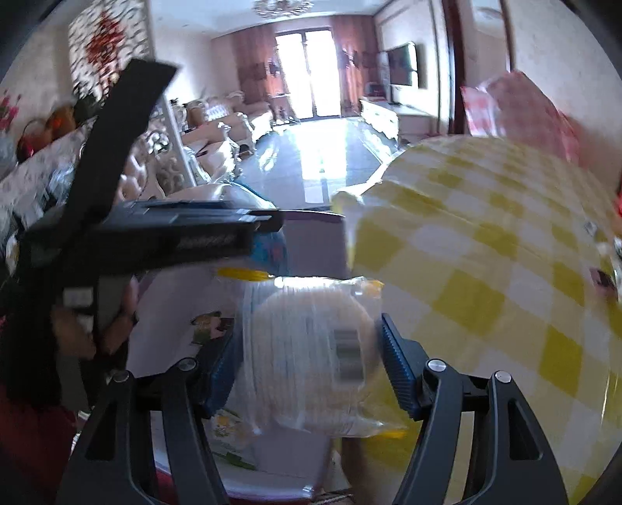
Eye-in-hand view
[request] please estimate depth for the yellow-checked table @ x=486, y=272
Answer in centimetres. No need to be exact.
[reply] I'd say 19 centimetres.
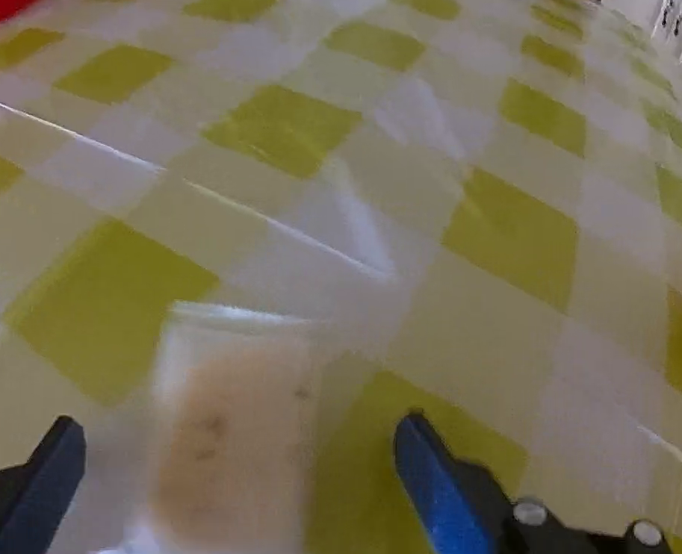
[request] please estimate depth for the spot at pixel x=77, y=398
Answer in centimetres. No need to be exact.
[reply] I'd say 11 centimetres.
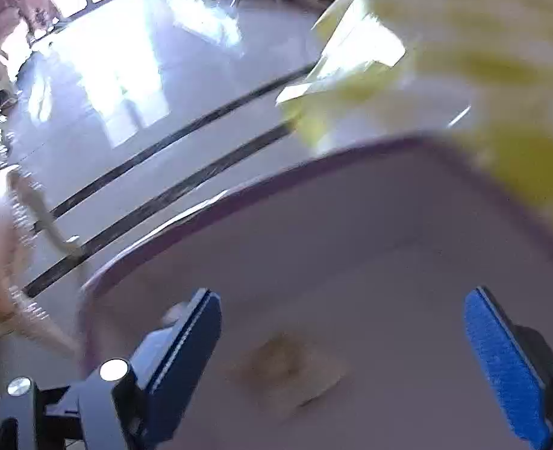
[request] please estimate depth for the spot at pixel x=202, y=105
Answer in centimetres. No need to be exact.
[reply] I'd say 178 centimetres.
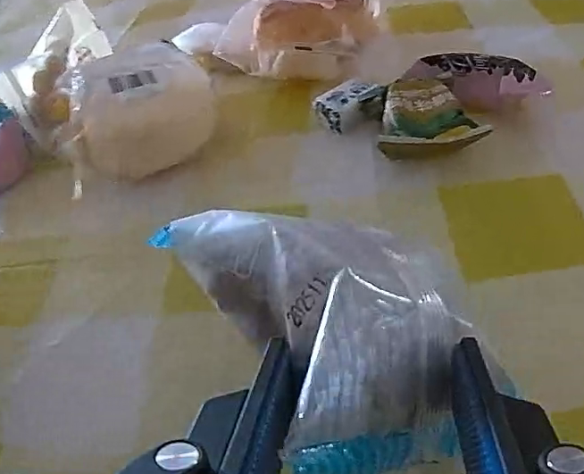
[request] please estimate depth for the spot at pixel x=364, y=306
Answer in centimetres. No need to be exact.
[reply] I'd say 11 centimetres.
